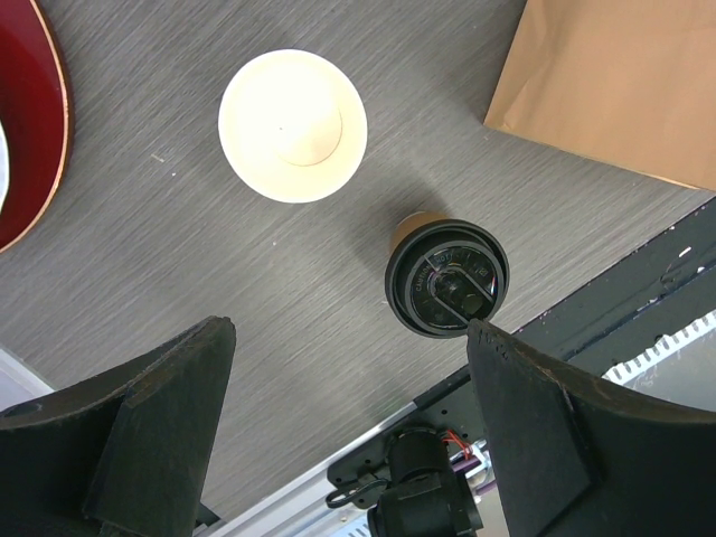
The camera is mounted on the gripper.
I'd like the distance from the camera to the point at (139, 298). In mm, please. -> Somewhere near 408 mm.
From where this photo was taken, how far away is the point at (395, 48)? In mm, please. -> Depth: 344 mm.
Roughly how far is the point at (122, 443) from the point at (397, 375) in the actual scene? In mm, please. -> 388 mm
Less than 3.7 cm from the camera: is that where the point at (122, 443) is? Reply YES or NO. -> NO
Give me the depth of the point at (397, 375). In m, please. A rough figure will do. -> 0.45 m, roughly.
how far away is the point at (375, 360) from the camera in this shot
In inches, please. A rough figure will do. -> 17 in from the camera.
